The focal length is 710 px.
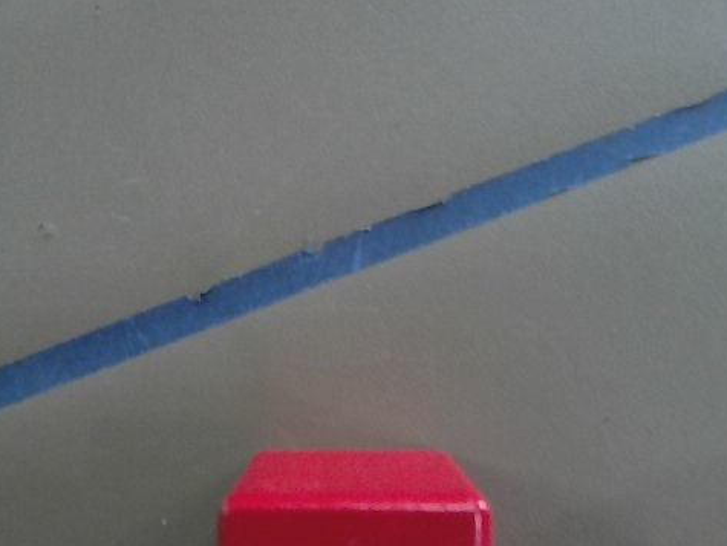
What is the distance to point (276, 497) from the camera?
0.430 feet

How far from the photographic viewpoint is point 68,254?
7.04 inches

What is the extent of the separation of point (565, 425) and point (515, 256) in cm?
4.5

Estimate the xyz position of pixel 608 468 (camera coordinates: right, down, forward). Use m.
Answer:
(0.062, 0.049, 0.180)

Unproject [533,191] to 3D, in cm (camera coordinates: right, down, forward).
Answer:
(4.4, -2.1, 18.4)

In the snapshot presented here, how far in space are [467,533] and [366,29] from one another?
125 mm

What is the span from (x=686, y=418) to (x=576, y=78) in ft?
0.301

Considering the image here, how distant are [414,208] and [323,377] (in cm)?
4.9

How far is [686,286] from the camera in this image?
0.603 ft

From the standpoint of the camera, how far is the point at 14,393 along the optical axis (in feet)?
0.578

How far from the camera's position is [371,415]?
179mm

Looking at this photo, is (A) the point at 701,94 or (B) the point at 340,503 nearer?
(B) the point at 340,503

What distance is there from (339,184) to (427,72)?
0.123 ft

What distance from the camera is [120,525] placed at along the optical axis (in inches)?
6.90

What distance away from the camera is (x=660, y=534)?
180 mm

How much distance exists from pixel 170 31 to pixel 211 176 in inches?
1.57

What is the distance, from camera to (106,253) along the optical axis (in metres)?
0.179

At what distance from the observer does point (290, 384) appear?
0.587ft

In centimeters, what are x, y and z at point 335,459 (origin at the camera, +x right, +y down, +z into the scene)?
(-0.6, 4.4, 16.8)

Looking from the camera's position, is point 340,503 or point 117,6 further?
point 117,6
